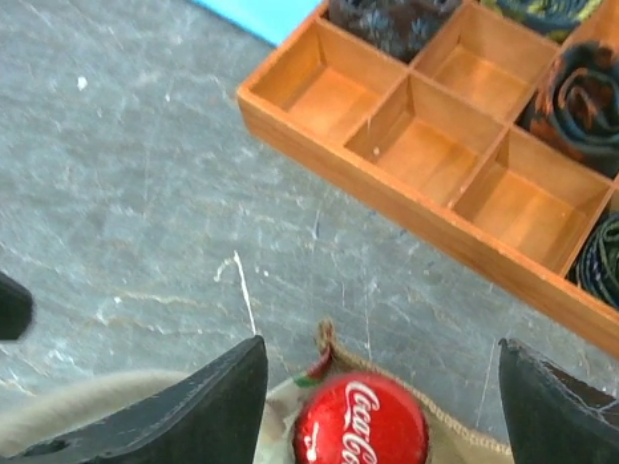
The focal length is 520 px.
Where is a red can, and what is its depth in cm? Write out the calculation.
Location: (359, 454)
Opposite edges: (287, 454), (429, 454)
Apparent size = 429 - 287 = 142 px
Actual size ~ 2.9 cm
Distance = focal length * actual size / apparent size = 520 * 2.9 / 142 = 10.6 cm
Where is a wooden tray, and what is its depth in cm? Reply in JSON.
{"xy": [419, 138], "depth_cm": 40.7}
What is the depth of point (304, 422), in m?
0.103
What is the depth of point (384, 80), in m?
0.395
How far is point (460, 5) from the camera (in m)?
0.376
